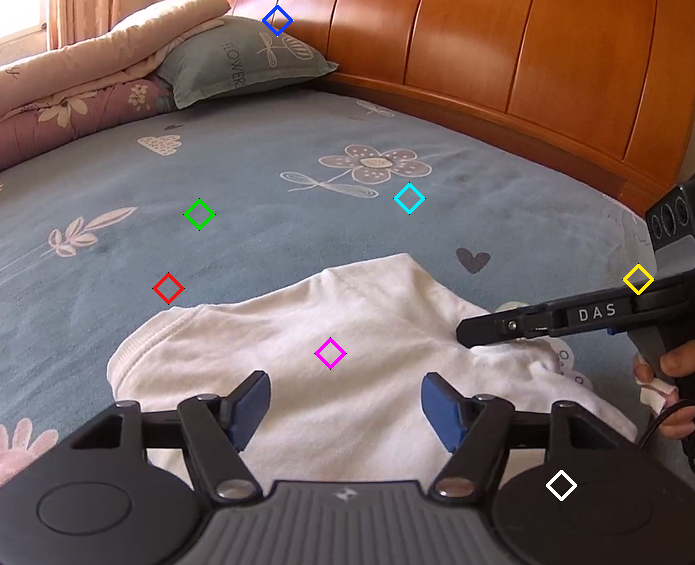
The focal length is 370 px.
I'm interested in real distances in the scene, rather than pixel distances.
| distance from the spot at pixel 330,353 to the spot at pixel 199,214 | 0.263 m |
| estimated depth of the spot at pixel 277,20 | 0.954 m |
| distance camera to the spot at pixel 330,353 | 0.199 m |
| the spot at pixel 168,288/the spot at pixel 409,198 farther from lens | the spot at pixel 409,198 |
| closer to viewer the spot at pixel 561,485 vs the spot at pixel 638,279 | the spot at pixel 561,485 |
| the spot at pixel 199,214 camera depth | 0.381 m |
